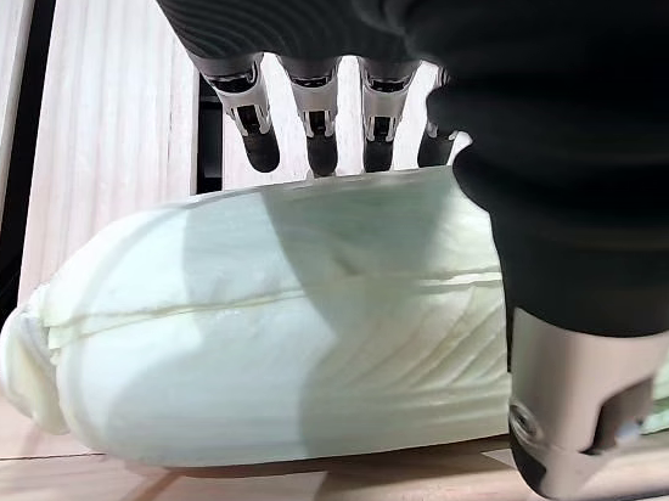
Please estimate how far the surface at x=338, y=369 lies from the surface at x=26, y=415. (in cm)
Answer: roughly 9.5 centimetres
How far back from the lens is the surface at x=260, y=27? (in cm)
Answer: roughly 7.8 centimetres
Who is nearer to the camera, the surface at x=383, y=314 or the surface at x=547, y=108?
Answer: the surface at x=547, y=108
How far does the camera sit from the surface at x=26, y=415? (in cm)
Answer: roughly 11.3 centimetres
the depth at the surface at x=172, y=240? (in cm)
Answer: roughly 10.7 centimetres
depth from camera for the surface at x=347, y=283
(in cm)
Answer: roughly 9.8 centimetres
